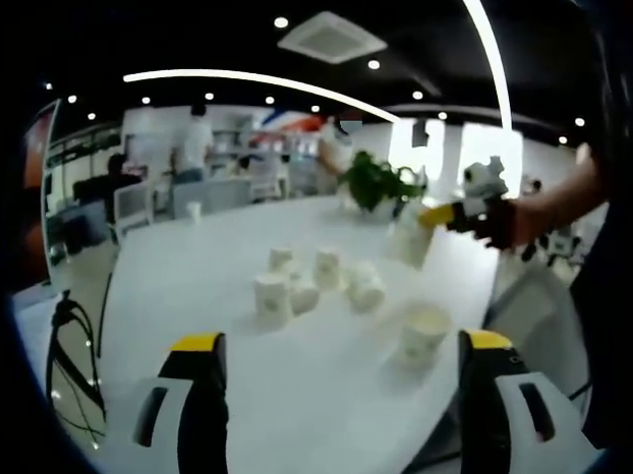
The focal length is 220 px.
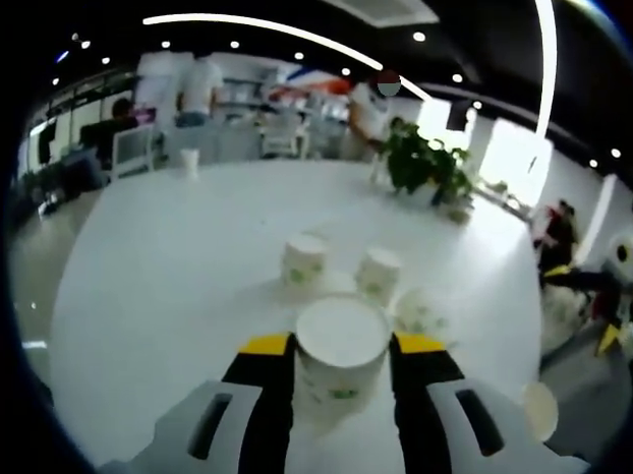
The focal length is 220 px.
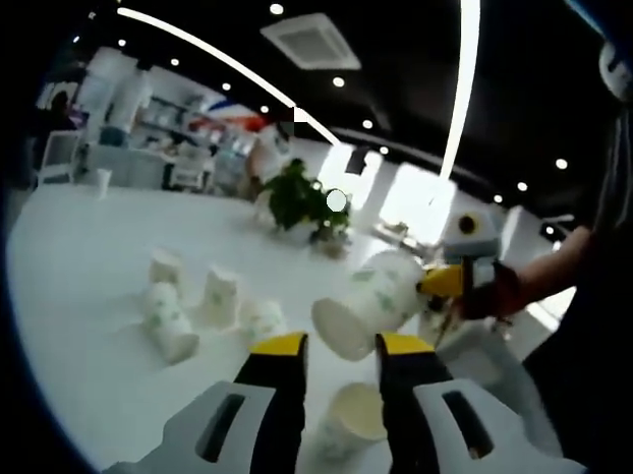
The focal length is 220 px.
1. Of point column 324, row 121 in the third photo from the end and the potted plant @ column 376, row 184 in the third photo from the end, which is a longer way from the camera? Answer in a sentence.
Point column 324, row 121 in the third photo from the end lies farther out.
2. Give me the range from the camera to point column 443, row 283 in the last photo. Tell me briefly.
About 159 mm.
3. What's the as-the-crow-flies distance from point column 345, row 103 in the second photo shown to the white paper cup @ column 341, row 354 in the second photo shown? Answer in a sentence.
It comes to 5876 mm.
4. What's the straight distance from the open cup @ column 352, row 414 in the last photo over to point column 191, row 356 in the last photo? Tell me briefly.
approx 215 mm
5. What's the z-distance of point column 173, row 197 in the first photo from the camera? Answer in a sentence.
It's roughly 931 mm from the lens.
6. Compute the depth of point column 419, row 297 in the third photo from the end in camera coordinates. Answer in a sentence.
The camera is 418 mm from point column 419, row 297 in the third photo from the end.
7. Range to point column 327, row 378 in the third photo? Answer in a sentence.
It's roughly 278 mm from the lens.
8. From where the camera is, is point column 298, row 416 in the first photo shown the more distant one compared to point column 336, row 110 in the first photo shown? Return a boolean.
False
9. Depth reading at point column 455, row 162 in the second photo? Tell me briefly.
Somewhere near 619 mm.
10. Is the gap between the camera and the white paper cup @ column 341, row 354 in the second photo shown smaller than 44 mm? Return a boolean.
False
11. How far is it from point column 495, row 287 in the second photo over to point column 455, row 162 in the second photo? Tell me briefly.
Around 466 mm.
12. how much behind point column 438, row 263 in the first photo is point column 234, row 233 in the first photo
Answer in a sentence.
It's 194 mm deeper.
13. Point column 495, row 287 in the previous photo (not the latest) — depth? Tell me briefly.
371 mm, roughly.
